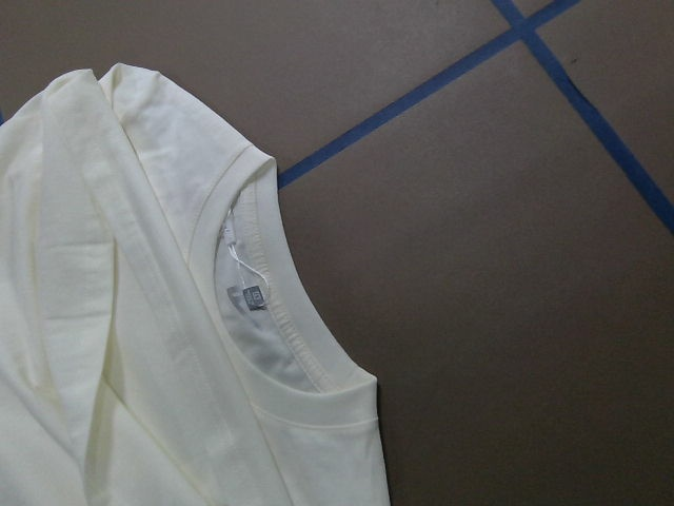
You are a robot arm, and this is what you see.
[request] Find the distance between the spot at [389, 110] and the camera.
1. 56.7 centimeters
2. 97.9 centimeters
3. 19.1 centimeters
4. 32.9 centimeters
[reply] 4
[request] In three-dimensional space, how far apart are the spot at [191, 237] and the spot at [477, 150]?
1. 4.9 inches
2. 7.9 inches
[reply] 2
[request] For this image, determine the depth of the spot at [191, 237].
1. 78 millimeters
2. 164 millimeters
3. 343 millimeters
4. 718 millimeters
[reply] 3
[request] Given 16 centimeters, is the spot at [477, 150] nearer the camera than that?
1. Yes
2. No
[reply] 2
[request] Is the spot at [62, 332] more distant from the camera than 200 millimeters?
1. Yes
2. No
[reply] 1
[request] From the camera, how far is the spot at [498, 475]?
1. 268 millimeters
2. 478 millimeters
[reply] 1
